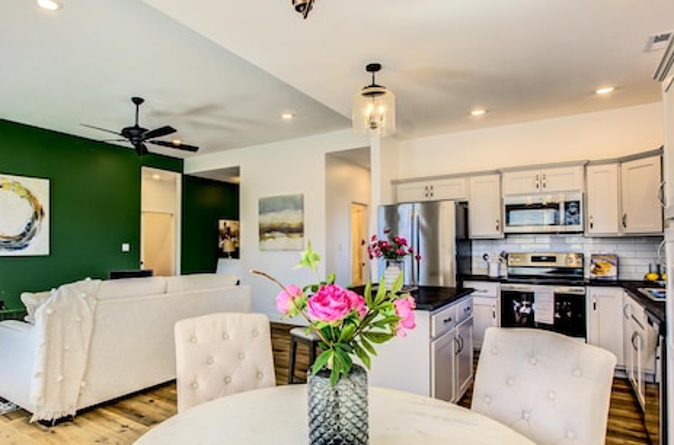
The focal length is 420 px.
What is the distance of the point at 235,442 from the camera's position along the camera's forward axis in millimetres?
1076

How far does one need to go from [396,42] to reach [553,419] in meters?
2.52

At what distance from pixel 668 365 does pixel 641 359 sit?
1.29 m

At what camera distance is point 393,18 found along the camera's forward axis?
8.88ft

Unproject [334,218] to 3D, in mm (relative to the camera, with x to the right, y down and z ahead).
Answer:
(-72, -48, 6391)

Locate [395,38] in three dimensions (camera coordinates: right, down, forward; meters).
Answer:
(0.38, -1.26, 2.97)

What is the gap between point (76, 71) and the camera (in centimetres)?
377

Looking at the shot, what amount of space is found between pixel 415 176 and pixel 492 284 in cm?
178

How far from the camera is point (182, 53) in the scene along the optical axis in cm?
351

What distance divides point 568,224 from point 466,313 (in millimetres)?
2028

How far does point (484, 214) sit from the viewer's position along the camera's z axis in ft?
16.8

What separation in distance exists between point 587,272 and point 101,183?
671 centimetres

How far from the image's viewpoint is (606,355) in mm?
1370

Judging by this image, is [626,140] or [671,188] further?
[626,140]

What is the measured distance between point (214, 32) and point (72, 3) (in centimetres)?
102

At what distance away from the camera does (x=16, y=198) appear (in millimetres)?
5167

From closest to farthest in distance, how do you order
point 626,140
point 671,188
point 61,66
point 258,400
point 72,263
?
1. point 258,400
2. point 671,188
3. point 61,66
4. point 626,140
5. point 72,263

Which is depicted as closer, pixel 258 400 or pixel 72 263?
pixel 258 400

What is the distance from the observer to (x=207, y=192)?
8203 mm

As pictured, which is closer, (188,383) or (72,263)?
(188,383)

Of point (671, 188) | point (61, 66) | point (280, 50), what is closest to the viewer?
point (671, 188)

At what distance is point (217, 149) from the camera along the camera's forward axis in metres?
7.02

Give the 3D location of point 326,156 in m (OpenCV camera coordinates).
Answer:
(-0.18, -0.98, 6.26)
